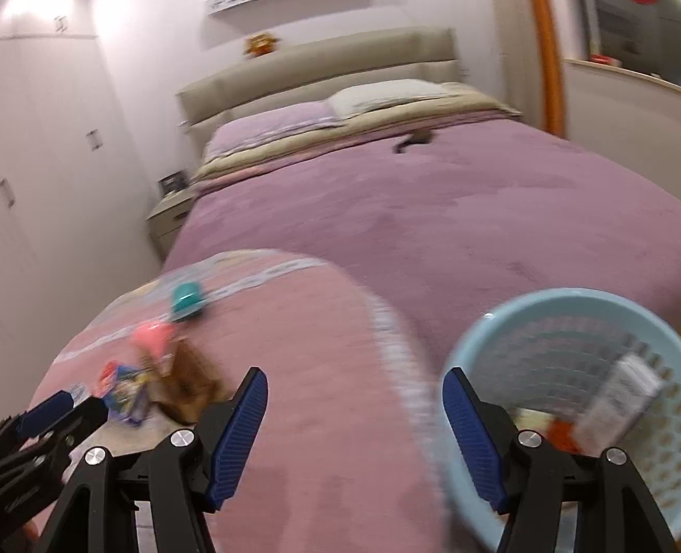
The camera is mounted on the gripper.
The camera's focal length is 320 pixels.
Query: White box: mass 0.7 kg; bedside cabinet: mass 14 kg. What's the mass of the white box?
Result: The white box has a mass of 0.7 kg.
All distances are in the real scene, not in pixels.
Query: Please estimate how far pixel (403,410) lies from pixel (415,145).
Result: 1.295 m.
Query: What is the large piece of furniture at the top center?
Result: It is a bed with a padded headboard.
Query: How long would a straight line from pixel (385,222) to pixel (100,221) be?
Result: 1.599 m.
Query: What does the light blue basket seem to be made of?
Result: It seems to be made of plastic.
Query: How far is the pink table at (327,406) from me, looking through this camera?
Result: 0.220 m.
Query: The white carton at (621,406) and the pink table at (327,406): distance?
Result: 0.293 m.
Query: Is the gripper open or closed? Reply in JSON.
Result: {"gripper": "open"}
